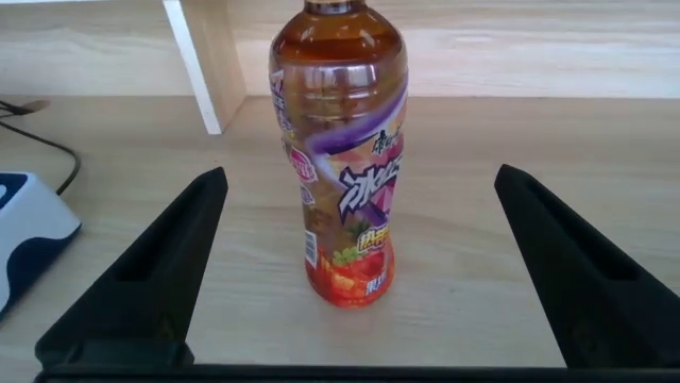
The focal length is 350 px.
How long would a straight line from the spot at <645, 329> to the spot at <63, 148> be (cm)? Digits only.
52.2
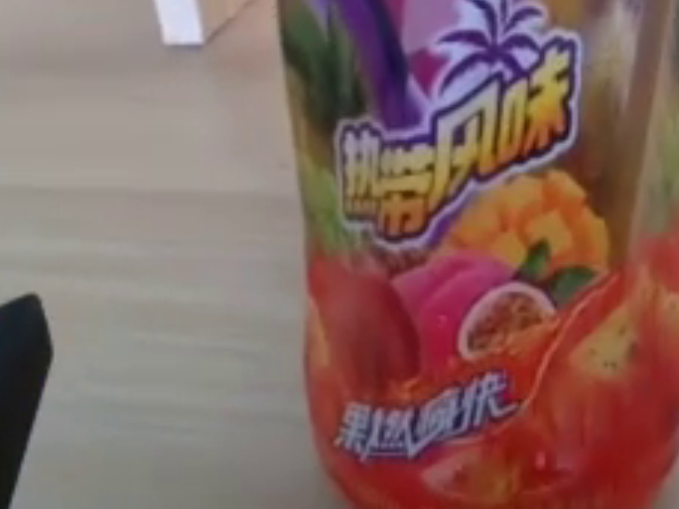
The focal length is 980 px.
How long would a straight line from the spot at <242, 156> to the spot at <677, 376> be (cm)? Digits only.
16.2
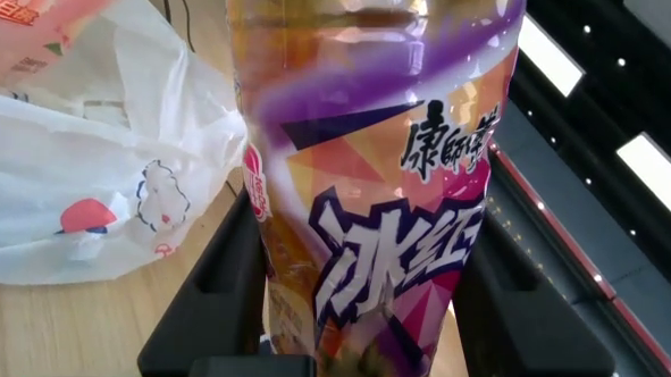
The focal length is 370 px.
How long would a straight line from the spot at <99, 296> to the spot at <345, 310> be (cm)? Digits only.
16.3
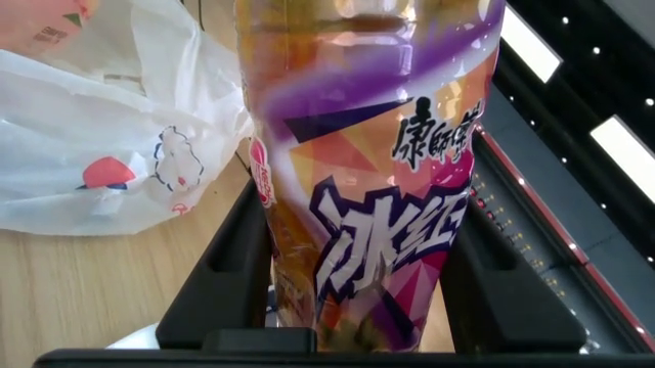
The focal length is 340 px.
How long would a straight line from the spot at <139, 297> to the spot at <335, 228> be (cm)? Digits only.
15.3
